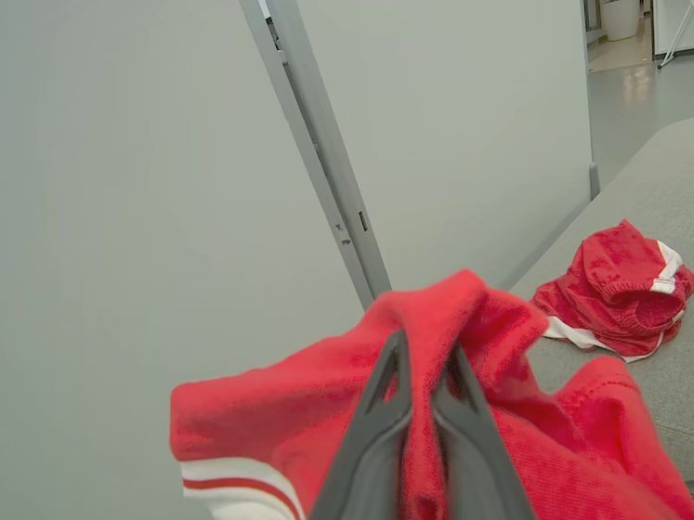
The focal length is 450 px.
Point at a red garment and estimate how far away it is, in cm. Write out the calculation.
Position in the image: (612, 305)
Edge pixels: (574, 259), (661, 343)
Apparent size = sqrt((661 - 574)^2 + (343 - 259)^2) = 121 px
True size: about 13.9 cm
Depth = focal length * true size / apparent size = 450 * 13.9 / 121 = 51.7 cm
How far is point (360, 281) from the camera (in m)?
0.804
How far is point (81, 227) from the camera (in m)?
0.476
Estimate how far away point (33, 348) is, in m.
0.461
